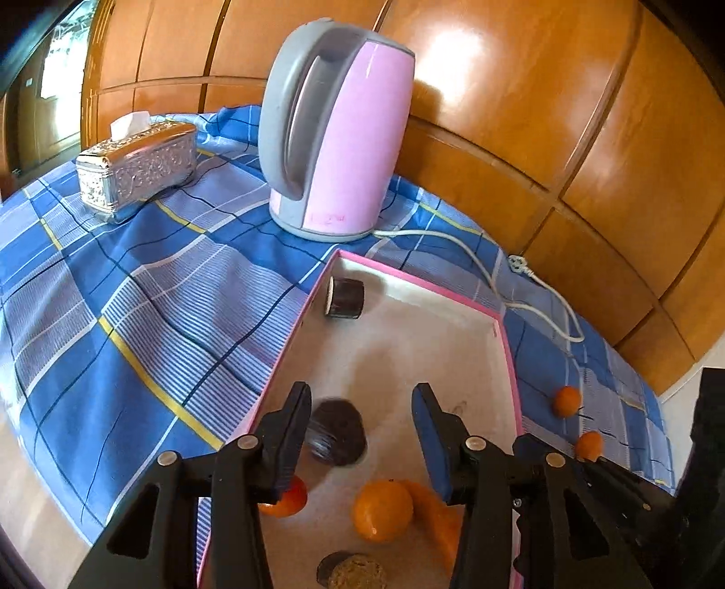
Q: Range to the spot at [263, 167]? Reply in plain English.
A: The spot at [263, 167] is at a depth of 21.0 centimetres.
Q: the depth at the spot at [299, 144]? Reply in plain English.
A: The spot at [299, 144] lies at roughly 22.6 centimetres from the camera.
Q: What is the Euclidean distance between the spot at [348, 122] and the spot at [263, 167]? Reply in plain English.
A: Between the spot at [348, 122] and the spot at [263, 167], the distance is 9.0 centimetres.
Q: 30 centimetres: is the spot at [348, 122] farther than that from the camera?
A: No.
